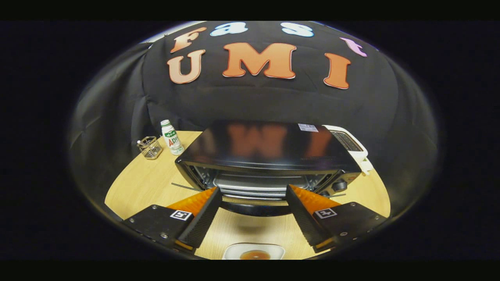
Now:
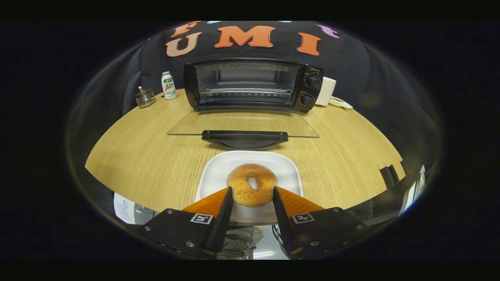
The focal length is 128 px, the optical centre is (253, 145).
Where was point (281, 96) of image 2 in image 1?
hidden
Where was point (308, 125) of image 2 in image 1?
hidden
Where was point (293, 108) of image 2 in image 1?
hidden
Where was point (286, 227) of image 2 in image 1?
on the gripper
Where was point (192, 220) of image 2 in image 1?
on the gripper
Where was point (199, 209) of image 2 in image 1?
on the gripper
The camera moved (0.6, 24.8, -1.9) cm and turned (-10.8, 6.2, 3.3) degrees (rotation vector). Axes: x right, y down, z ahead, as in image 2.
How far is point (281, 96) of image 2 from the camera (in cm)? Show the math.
Match in image 1: hidden, so can't triangulate
Estimated depth ≈ 33.1 cm
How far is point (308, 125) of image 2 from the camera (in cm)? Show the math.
Match in image 1: hidden, so can't triangulate
Estimated depth ≈ 32.5 cm
